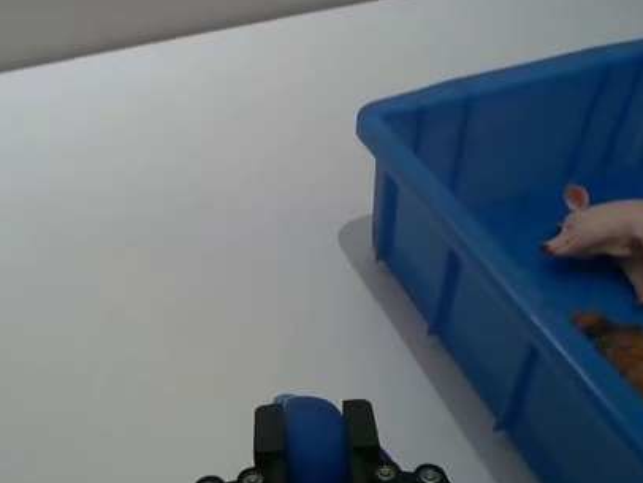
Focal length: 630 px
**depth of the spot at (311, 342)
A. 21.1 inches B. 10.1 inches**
B.

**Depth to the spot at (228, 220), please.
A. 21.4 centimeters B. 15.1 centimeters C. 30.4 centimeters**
C.

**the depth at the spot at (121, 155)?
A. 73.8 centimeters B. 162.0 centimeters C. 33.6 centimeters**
C.

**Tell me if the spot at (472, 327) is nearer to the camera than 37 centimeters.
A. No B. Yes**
B.

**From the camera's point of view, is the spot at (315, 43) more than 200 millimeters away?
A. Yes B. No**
A.

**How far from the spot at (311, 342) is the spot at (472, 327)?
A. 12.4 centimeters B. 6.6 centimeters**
B.

